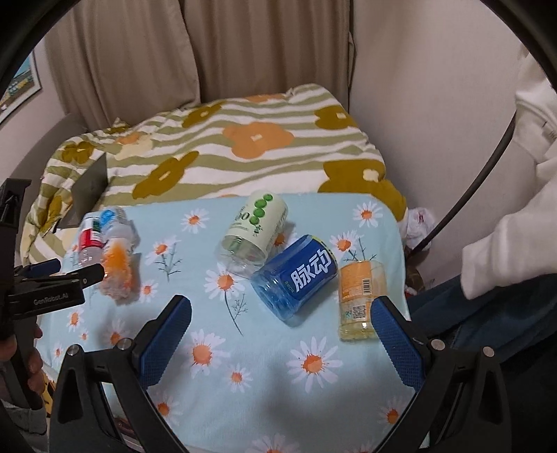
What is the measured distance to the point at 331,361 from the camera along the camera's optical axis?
21.6 centimetres

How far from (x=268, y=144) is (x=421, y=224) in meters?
0.648

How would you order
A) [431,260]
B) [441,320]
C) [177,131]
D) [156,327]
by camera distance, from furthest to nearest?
[177,131] > [431,260] > [441,320] > [156,327]

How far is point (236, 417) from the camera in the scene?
17.9 centimetres

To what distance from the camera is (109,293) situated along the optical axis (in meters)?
0.240

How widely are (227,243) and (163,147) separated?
914 mm

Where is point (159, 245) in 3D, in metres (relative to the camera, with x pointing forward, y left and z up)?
(0.323, 0.202, -0.013)

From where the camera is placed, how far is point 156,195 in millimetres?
655

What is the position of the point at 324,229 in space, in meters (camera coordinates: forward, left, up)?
(0.326, -0.070, 0.013)

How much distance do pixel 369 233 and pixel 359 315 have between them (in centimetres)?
15.9

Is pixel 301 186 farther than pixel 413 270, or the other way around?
pixel 413 270

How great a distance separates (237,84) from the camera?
1.147m

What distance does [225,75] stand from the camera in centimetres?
108.6

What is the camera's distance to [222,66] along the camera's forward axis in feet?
3.362

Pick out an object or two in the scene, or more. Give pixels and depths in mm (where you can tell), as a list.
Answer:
- green-white cup (256, 230): 257 mm
- yellow cup (360, 300): 202 mm
- dark cable (487, 167)
- blue cup (298, 275): 220 mm
- white garment (519, 247)

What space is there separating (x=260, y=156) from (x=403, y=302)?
697 millimetres

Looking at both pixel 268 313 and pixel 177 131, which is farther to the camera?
pixel 177 131

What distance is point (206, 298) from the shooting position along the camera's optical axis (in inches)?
10.63
